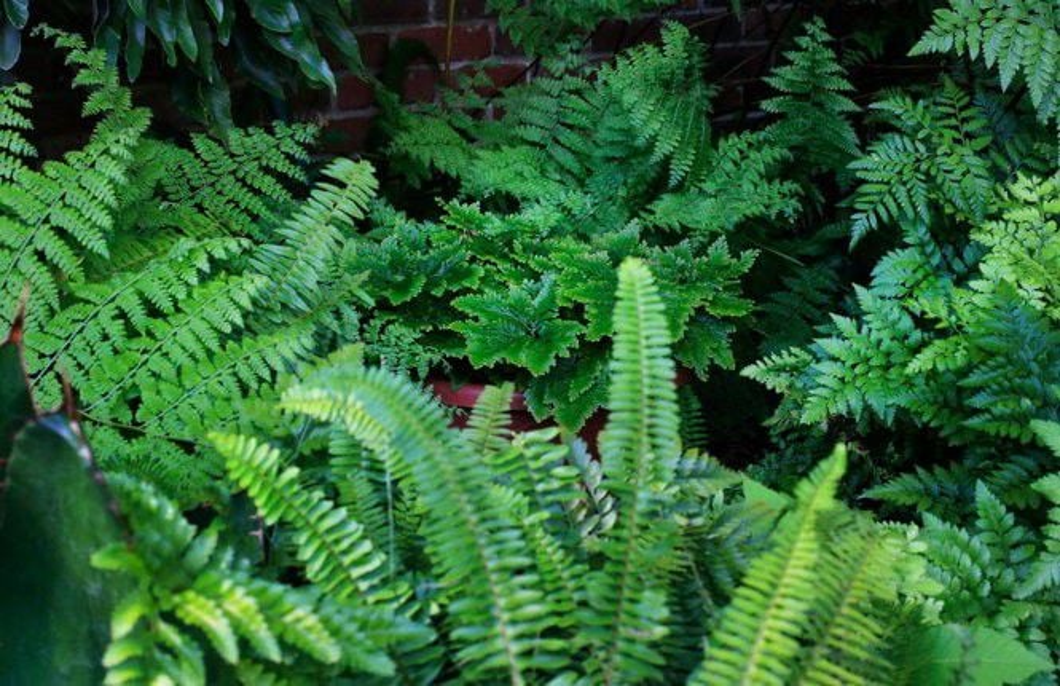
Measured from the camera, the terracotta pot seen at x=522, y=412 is 2509 mm away.
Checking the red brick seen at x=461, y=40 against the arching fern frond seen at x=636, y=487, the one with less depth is the arching fern frond.
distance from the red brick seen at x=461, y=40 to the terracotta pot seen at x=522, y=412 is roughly 1145 mm
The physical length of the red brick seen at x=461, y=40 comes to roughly 200 mm.
